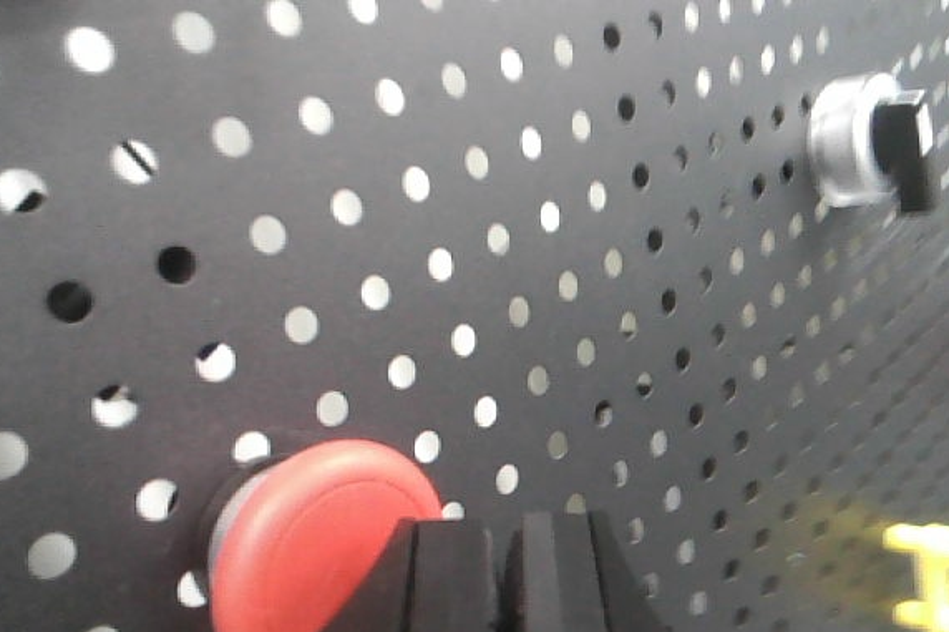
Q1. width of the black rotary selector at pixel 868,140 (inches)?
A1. That'd be about 1.3 in.

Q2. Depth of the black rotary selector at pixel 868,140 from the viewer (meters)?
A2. Roughly 0.234 m from the viewpoint.

